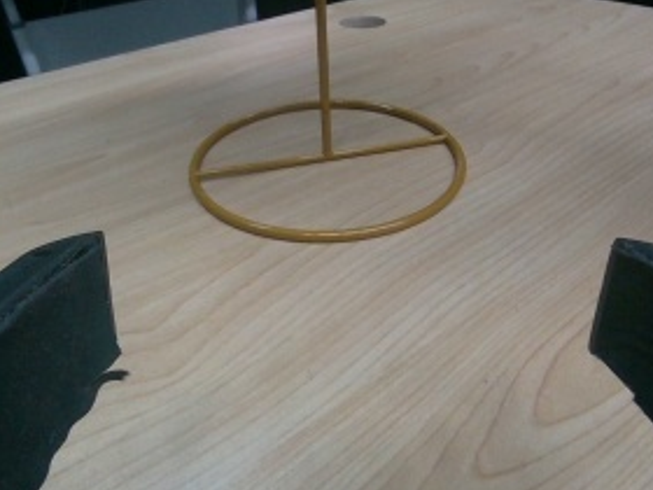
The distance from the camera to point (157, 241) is 24 centimetres.
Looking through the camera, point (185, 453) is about 16 centimetres away.
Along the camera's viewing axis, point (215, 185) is 28 centimetres out.
